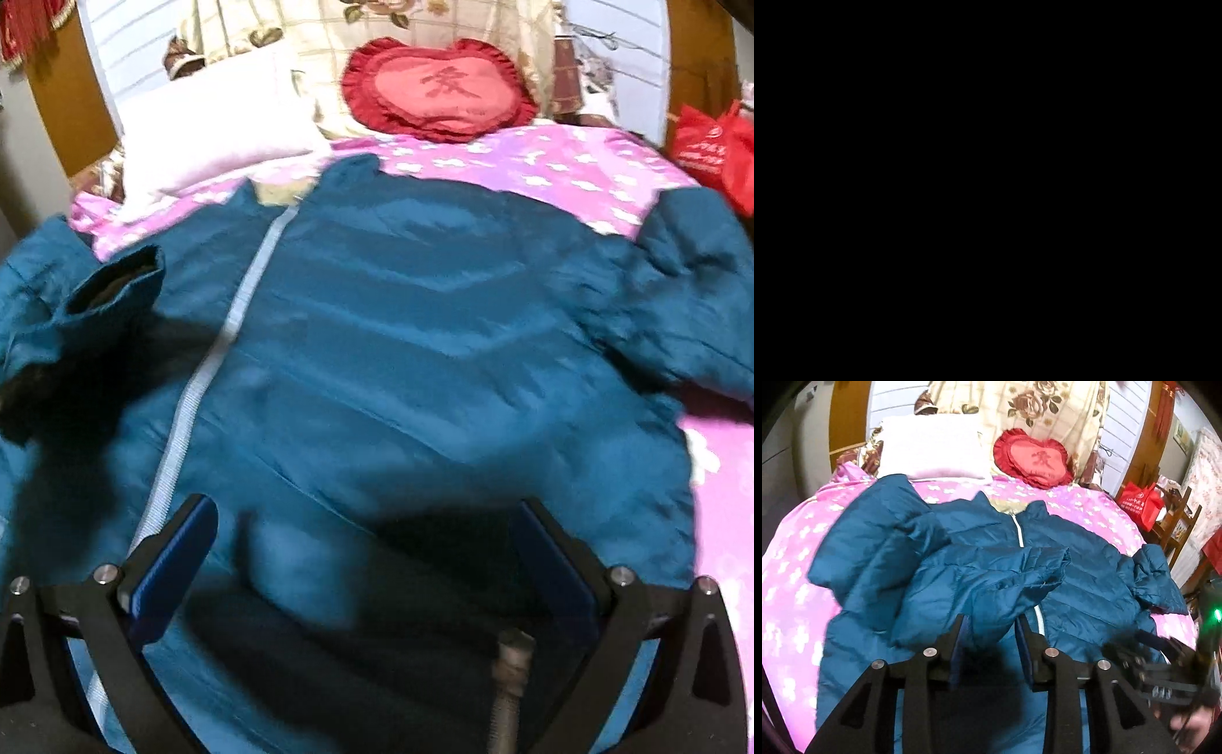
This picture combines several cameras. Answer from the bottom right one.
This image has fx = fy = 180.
For this image, determine the depth of the red heart-shaped frilled cushion at pixel (1035, 458). Use inches. 28.5
Which one is more distant from the lens: the white rectangular pillow at pixel (934, 452) or the teal quilted puffer jacket at pixel (1078, 565)? white rectangular pillow
I'd like the distance from the camera to the white zipper at pixel (1019, 530). Use inches. 13.5
I need the actual distance from the white rectangular pillow at pixel (934, 452) to the teal quilted puffer jacket at pixel (1078, 565), not the on-screen one. Use inches. 22.3
What's the distance from my viewpoint to the spot at (1114, 568)? Use inches. 12.7
Tell me if the spot at (1035, 492) is nearer to the camera than 60 inches. Yes.
Which has more distance from the camera: the spot at (868, 641) or the spot at (1066, 640)? spot at (1066, 640)
